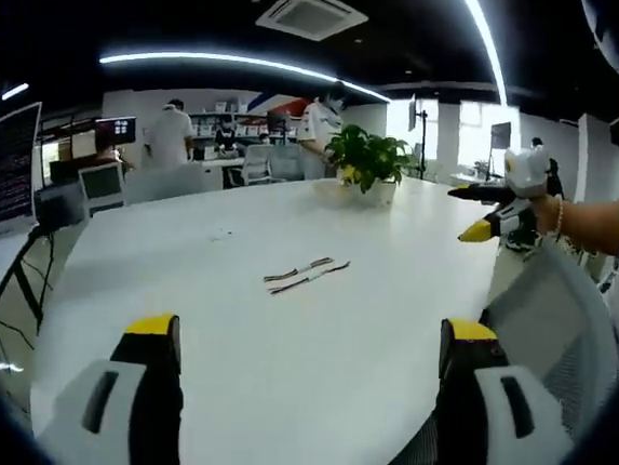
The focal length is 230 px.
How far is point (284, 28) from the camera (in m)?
2.310
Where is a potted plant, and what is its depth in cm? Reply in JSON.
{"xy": [372, 161], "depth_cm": 83.0}
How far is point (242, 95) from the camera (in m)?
5.443
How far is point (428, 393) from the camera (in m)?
0.171
